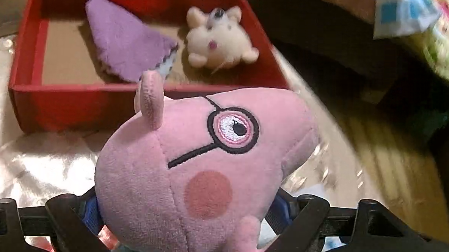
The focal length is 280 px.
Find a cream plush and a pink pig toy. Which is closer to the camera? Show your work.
Cream plush: pixel (220, 40), depth ≈ 33.2 cm
Pink pig toy: pixel (205, 168), depth ≈ 9.6 cm
Comparison: 9.6 < 33.2
Closer to the camera: pink pig toy
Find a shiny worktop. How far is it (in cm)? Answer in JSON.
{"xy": [0, 127], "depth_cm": 23.0}
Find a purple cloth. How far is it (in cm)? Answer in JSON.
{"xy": [126, 40], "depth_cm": 31.9}
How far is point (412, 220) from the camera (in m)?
0.799
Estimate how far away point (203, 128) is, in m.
0.102
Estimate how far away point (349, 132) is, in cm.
87.4
